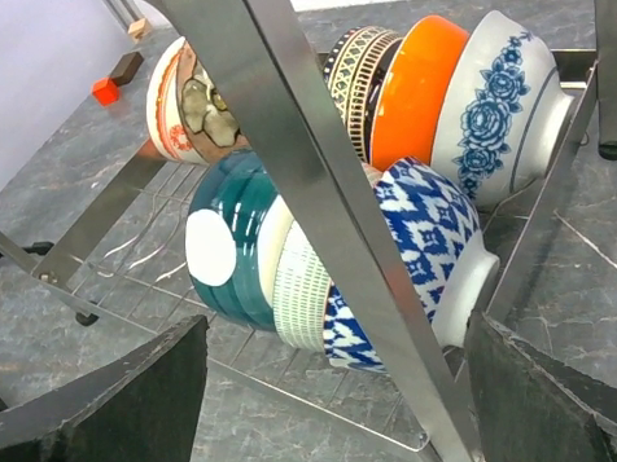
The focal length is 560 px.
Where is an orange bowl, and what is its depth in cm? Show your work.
Pixel: (423, 66)
Edges: (382, 85), (442, 103)
Size in pixels = sqrt((442 - 382)**2 + (103 - 85)**2) = 63 px
Actual size ~ 3.5 cm
Distance from the camera = focal length * actual size / size in pixels = 560 * 3.5 / 63 = 31.1 cm
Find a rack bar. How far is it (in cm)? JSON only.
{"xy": [228, 9], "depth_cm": 8.8}
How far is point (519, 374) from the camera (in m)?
0.10
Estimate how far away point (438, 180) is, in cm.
26.4
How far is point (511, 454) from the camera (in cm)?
11.0
